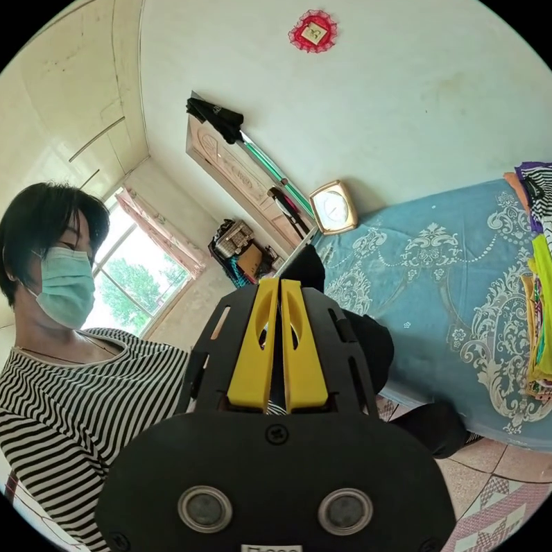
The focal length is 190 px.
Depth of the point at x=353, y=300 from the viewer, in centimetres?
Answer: Around 86.3 cm
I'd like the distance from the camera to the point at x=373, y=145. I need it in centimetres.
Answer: Around 91.8 cm
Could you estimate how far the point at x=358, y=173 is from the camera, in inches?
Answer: Around 45.3 in
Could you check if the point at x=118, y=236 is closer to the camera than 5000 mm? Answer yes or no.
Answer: Yes
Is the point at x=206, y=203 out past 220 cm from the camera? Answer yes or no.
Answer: Yes
